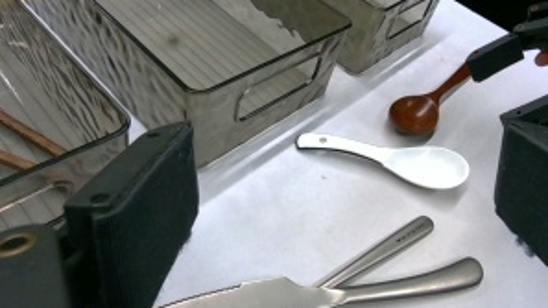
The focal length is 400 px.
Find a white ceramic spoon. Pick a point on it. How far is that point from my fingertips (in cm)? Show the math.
Where the fingertips would meet: at (348, 141), depth ≈ 11.4 cm
White ceramic spoon: at (434, 166), depth ≈ 31.5 cm
Forward = object depth − fingertip depth = 31.5 − 11.4 = 20.1 cm
Right of the fingertips ≈ 8.5 cm
Down from the fingertips ≈ 3.3 cm
Straight-line distance = √(forward² + right² + down²) = √(20.1² + 8.5² + 3.3²) = 22.1 cm
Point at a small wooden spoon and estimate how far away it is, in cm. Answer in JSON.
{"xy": [414, 109], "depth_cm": 35.1}
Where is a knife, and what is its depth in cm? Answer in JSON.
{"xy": [262, 299], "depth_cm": 22.0}
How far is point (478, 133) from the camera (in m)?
0.381
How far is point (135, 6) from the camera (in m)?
0.386
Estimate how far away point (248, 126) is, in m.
0.291
